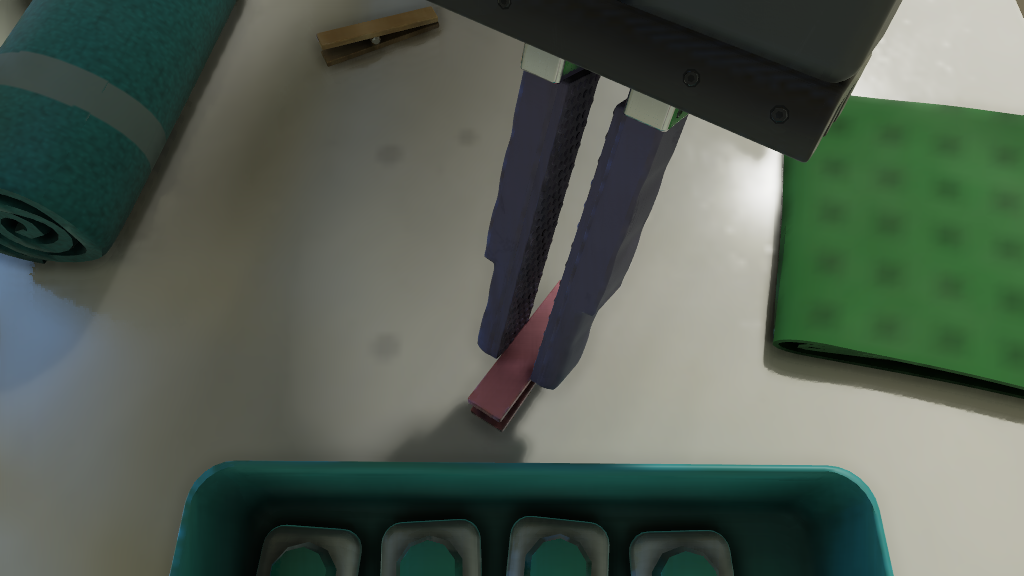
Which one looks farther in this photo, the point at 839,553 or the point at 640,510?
the point at 640,510

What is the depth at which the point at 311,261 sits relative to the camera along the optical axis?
0.358 m

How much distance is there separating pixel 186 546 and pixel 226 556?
0.036 metres

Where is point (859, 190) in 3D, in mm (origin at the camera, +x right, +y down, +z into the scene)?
(175, -49, 357)

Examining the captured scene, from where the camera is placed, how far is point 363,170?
38.3 cm

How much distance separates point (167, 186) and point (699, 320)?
28.7 centimetres

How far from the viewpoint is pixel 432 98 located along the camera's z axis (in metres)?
0.405

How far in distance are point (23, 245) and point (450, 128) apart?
0.712 feet

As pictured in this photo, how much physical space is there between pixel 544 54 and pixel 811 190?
0.203 metres

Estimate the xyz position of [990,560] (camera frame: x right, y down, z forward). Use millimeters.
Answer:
(195, 111, 288)

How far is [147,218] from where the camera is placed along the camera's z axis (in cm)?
37.2

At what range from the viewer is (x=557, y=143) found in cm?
23.0

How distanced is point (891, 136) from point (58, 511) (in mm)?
437

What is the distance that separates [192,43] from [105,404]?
0.184 m

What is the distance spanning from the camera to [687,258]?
0.355m

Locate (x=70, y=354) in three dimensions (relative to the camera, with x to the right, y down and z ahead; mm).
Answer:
(-211, 32, 338)

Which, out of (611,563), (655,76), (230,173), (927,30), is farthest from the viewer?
(927,30)

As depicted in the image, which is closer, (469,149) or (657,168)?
(657,168)

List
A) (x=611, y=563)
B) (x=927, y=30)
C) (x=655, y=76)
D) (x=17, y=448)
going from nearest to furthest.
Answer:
(x=655, y=76), (x=611, y=563), (x=17, y=448), (x=927, y=30)

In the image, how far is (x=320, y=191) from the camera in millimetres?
378

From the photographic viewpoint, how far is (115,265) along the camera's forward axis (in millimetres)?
360

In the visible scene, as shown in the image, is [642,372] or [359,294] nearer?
[642,372]

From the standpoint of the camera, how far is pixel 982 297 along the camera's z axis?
32.9 cm
